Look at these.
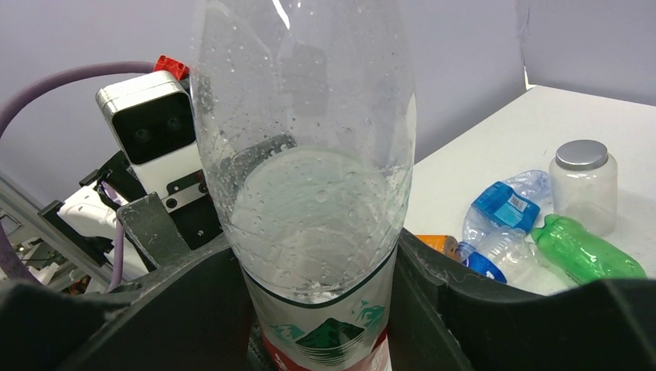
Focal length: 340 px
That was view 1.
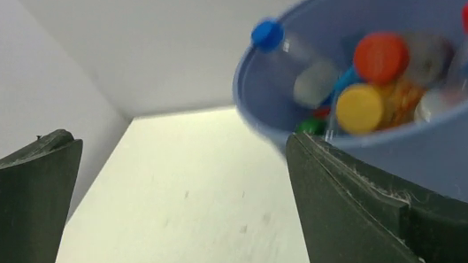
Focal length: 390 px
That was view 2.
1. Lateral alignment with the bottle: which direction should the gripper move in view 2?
right
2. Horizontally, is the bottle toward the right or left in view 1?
right
